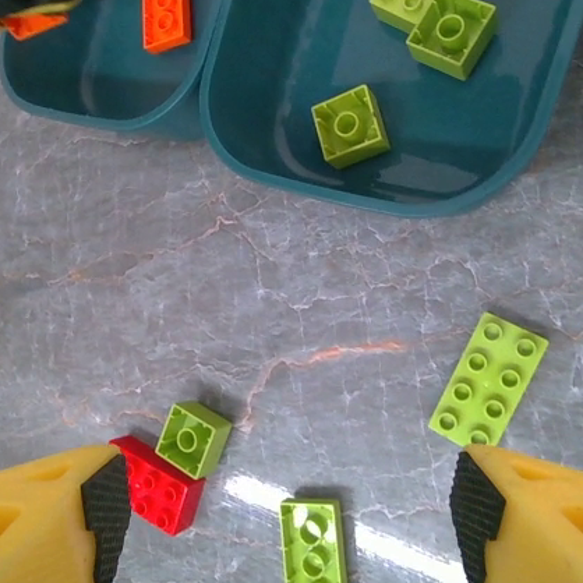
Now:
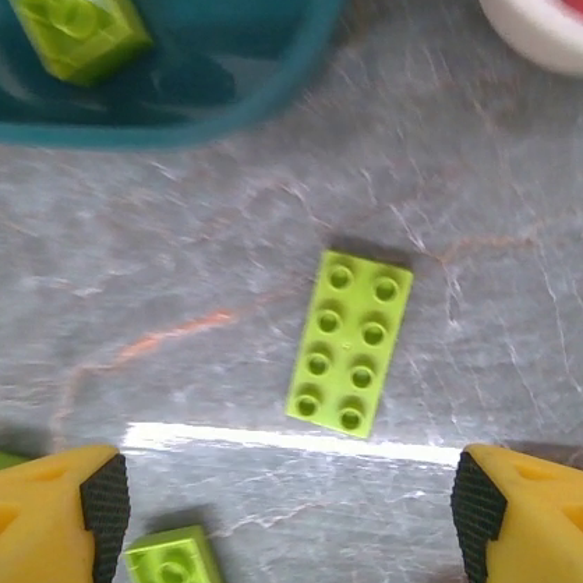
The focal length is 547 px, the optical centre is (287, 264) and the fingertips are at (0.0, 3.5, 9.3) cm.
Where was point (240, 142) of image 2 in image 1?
[436, 225]
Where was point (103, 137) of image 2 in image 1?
[349, 200]
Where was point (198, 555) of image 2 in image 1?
[333, 521]
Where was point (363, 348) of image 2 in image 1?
[499, 389]
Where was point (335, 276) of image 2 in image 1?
[488, 330]
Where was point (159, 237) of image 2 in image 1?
[361, 279]
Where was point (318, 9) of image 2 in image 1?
[523, 147]
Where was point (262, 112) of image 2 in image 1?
[461, 207]
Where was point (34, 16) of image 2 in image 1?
[319, 120]
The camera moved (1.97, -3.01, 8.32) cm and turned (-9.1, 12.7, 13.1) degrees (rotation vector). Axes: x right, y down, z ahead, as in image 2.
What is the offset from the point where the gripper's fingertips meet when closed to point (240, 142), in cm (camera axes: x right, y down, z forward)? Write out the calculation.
Same point in image 1: (436, 225)
Lens distortion: small
Without the rotation = (436, 225) rotated by (9.1, -12.7, -13.1) degrees = (292, 120)
Disparity in x = 292 - 240 = 52 px
Pixels from centre = 292 - 287 = 5 px
Depth = (focal length · move right - pixels from centre · move ahead) / disparity = (547 · 1.97 - 5 · 8.32) / 52 = (1077.59 - 41.6) / 52 = 1035.99 / 52 = 19.9 cm
Right of the camera = (x - centre x) · depth / focal length = (240 - 287) · 19.9 / 547 = -1.7 cm
Down from the camera = (y - centre y) · depth / focal length = (142 - 264) · 19.9 / 547 = -4.4 cm
Offset = (right, down, depth) - fingertips = (-1.7, -4.4, 19.9) - (0.0, 3.5, 9.3) = (-1.7, -7.9, 10.6) cm
Between the fingers? no
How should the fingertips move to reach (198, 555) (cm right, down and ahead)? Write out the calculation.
Same point in image 1: (333, 521)
Lens distortion: small
Without the rotation = (333, 521) rotated by (9.1, -12.7, -13.1) degrees = (257, 419)
Disparity in y = 419 - 555 = -136 px
Pixels from centre = 419 - 264 = 155 px
Depth = (focal length · move down - pixels from centre · move ahead) / disparity = (547 · (-3.01) - 155 · 8.32) / (-136) = (-1646.47 - 1289.6) / (-136) = -2936.07 / (-136) = 21.6 cm
Right of the camera = (x - centre x) · depth / focal length = (198 - 287) · 21.6 / 547 = -3.5 cm
Down from the camera = (y - centre y) · depth / focal length = (555 - 264) · 21.6 / 547 = 11.5 cm
Offset = (right, down, depth) - fingertips = (-3.5, 11.5, 21.6) - (0.0, 3.5, 9.3) = (-3.5, 8.0, 12.3) cm
Between the fingers? no
